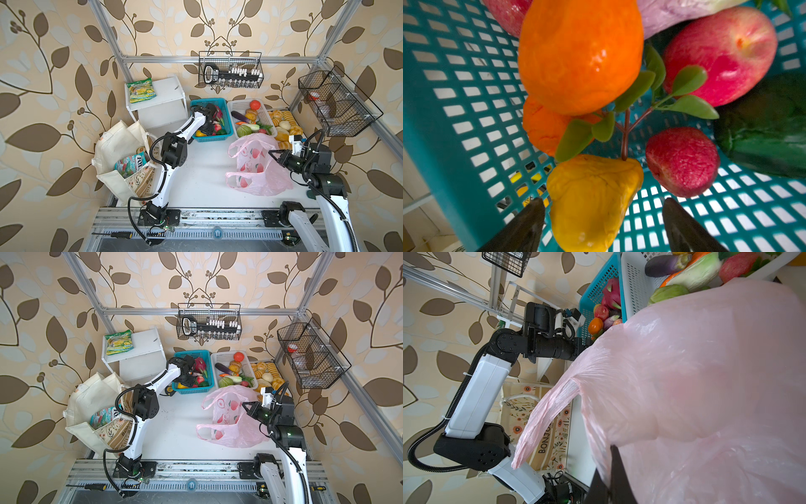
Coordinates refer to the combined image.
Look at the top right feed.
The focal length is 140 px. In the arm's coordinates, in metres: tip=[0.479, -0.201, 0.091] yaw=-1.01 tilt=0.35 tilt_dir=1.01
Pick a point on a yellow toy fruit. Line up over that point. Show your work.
Yellow toy fruit: at (590, 206)
Where the gripper would land: (602, 206)
Offset right in the picture ~ -0.006 m
Offset up in the picture ~ 0.005 m
Picture right, in the arm's axes = (cos(yaw), sin(yaw)) = (cos(-1.01), sin(-1.01)) = (0.532, -0.847)
Picture up, in the arm's axes = (-sin(yaw), cos(yaw)) = (0.847, 0.532)
Move = offset right * picture right + offset up * picture up = -0.006 * (0.532, -0.847) + 0.005 * (0.847, 0.532) = (0.001, 0.008) m
Goal = tip + move = (0.479, -0.201) + (0.001, 0.008) = (0.480, -0.193) m
Distance to move = sqrt(0.001**2 + 0.008**2) = 0.008 m
Already lined up (within 0.02 m)? 0.008 < 0.02, so yes
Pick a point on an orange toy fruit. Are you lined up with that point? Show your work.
Orange toy fruit: at (579, 56)
Where the gripper would land: (602, 206)
Offset right in the picture ~ -0.006 m
Offset up in the picture ~ 0.081 m
Picture right, in the arm's axes = (cos(yaw), sin(yaw)) = (cos(-1.01), sin(-1.01)) = (0.532, -0.847)
Picture up, in the arm's axes = (-sin(yaw), cos(yaw)) = (0.847, 0.532)
Move = offset right * picture right + offset up * picture up = -0.006 * (0.532, -0.847) + 0.081 * (0.847, 0.532) = (0.065, 0.048) m
Goal = tip + move = (0.479, -0.201) + (0.065, 0.048) = (0.544, -0.153) m
Distance to move = sqrt(0.065**2 + 0.048**2) = 0.081 m
Lined up (within 0.02 m)? 0.081 >= 0.02, so no
